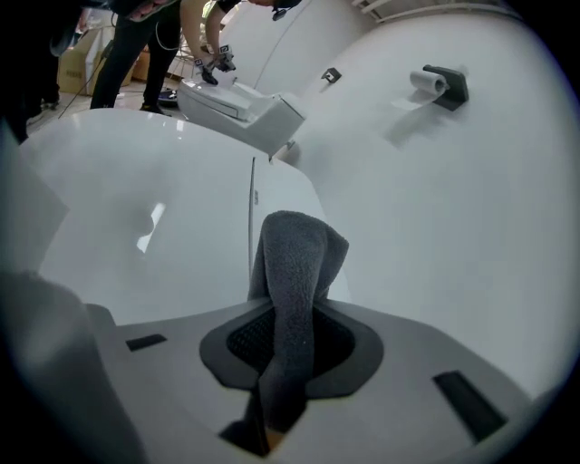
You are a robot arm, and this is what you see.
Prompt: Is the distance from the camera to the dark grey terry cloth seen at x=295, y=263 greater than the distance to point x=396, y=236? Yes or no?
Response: no

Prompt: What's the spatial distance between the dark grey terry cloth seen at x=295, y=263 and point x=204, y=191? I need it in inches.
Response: 6.3 inches

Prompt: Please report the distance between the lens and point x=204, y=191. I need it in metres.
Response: 0.165 metres

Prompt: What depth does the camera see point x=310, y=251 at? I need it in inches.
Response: 4.0 inches

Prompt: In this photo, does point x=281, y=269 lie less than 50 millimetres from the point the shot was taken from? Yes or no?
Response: no

